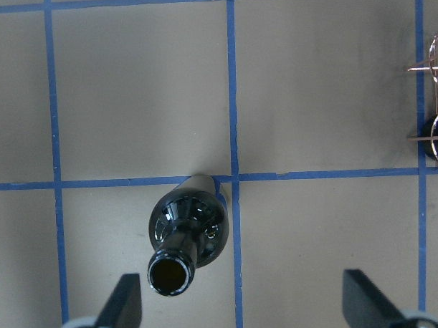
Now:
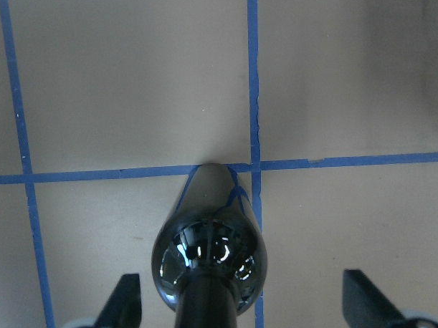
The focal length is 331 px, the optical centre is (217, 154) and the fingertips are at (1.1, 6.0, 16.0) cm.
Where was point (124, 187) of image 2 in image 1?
[132, 193]
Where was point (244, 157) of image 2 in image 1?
[226, 170]
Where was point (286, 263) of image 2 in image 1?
[260, 260]
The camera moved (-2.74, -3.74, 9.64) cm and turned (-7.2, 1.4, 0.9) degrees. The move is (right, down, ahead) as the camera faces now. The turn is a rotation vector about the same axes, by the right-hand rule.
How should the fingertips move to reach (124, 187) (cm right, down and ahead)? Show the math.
In image 1: (132, 193)
Lens distortion: small
With the camera's turn undone = (132, 193) rotated by (7.2, -1.4, -0.9) degrees = (124, 153)
Parallax in y = 153 - 187 = -34 px
Pixels from centre = 153 - 154 = -1 px
Depth = (focal length × move down - pixels from centre × move ahead) / parallax = (331 × (-3.74) - (-1) × 9.64) / (-34) = (-1237.94 - (-9.64)) / (-34) = -1228.3 / (-34) = 36.1 cm
Right of the camera = (x - centre x) × depth / focal length = (124 - 217) × 36.1 / 331 = -10.1 cm
Down from the camera = (y - centre y) × depth / focal length = (187 - 154) × 36.1 / 331 = 3.6 cm
From the fingertips = (right, down, depth) - fingertips = (-10.1, 3.6, 36.1) - (1.1, 6.0, 16.0) = (-11.2, -2.4, 20.1) cm
Between the fingers? no
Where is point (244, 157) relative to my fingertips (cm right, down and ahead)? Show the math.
In image 1: (226, 170)
Lens distortion: small
With the camera's turn undone = (226, 170) rotated by (7.2, -1.4, -0.9) degrees = (218, 128)
Parallax in y = 128 - 157 = -29 px
Pixels from centre = 128 - 154 = -26 px
Depth = (focal length × move down - pixels from centre × move ahead) / parallax = (331 × (-3.74) - (-26) × 9.64) / (-29) = (-1237.94 - (-250.64)) / (-29) = -987.3 / (-29) = 34.0 cm
Right of the camera = (x - centre x) × depth / focal length = (244 - 217) × 34.0 / 331 = 2.8 cm
Down from the camera = (y - centre y) × depth / focal length = (157 - 154) × 34.0 / 331 = 0.3 cm
From the fingertips = (right, down, depth) - fingertips = (2.8, 0.3, 34.0) - (1.1, 6.0, 16.0) = (1.7, -5.7, 18.0) cm
Between the fingers? no
